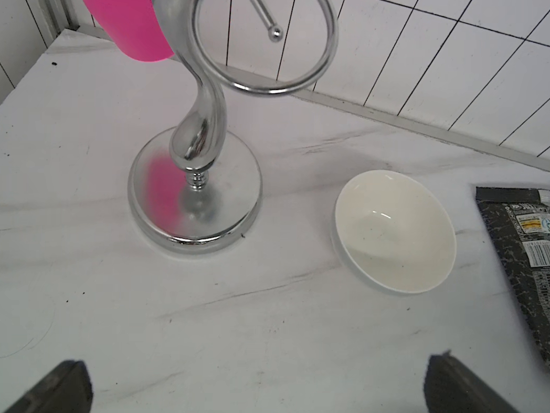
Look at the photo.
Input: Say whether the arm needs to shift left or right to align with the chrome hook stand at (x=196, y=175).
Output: From the hand's current position, the chrome hook stand at (x=196, y=175) is to the left.
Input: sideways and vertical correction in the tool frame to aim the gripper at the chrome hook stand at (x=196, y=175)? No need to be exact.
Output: The alignment correction needed for the chrome hook stand at (x=196, y=175) in the gripper's frame is 0.05 m to the left and 0.08 m down.
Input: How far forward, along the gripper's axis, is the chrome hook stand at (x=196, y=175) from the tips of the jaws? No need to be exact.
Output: The fingertips would draw level with the chrome hook stand at (x=196, y=175) after a forward move of 0.26 m.
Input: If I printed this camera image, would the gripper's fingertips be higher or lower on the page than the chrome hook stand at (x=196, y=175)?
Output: In the camera image, the gripper's fingertips appear lower than the chrome hook stand at (x=196, y=175).
